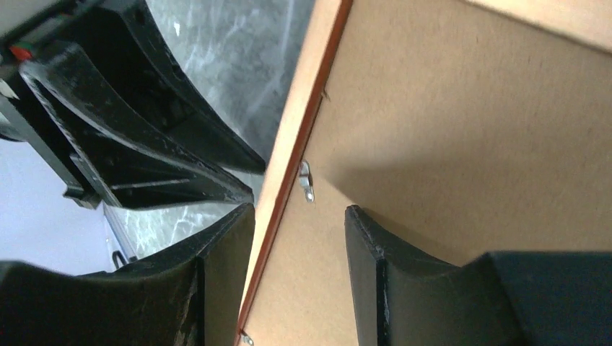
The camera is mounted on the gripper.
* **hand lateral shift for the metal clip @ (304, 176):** right 0.2cm
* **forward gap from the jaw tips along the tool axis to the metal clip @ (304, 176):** 2.8cm
